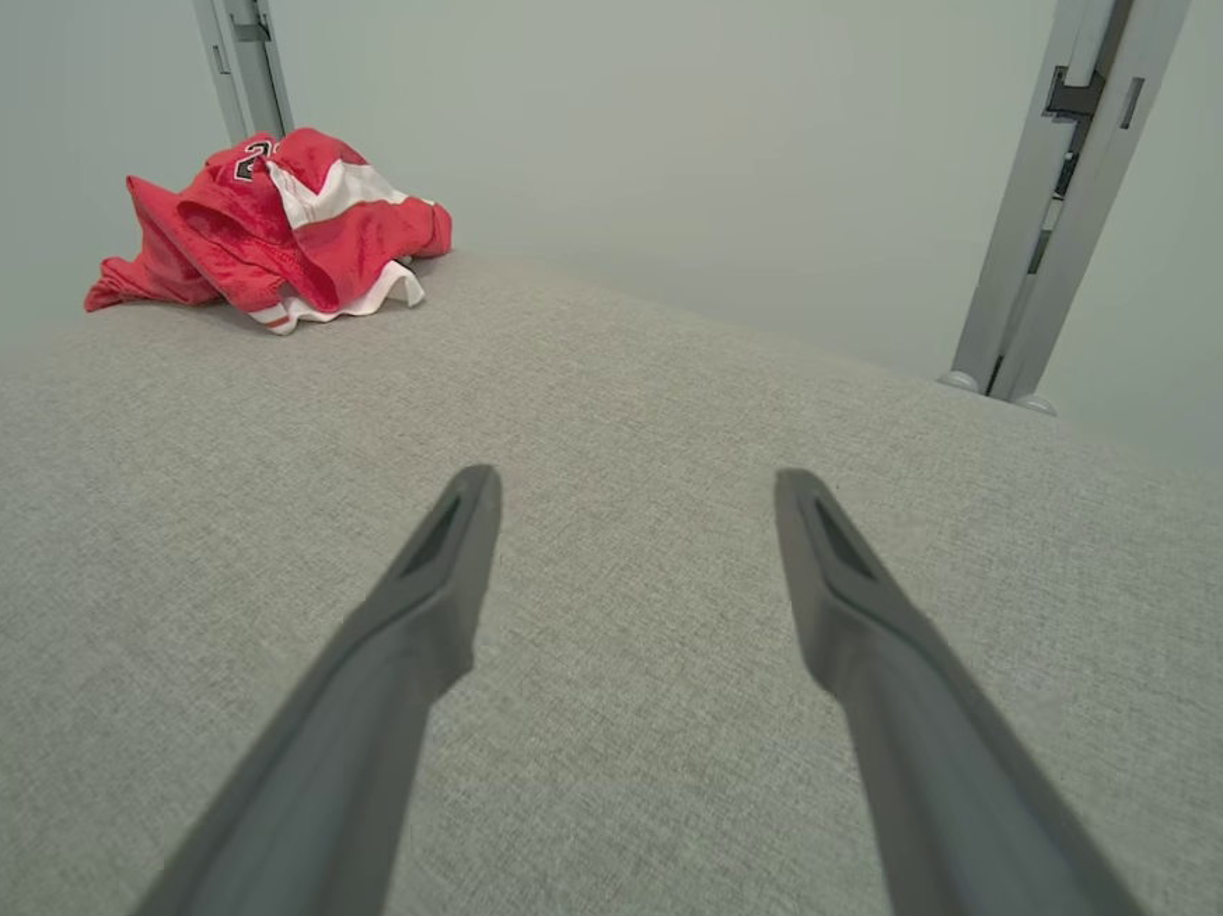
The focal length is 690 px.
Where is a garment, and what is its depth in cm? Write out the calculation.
Location: (269, 226)
Edges: (135, 211), (449, 250)
Apparent span = √((449 - 135)² + (250 - 211)²) = 316 px
Real span ≈ 21.0 cm
Depth = focal length × real span / apparent span = 690 × 21.0 / 316 = 45.9 cm
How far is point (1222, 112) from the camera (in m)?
0.466
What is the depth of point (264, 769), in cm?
6.0
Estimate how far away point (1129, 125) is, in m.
0.500
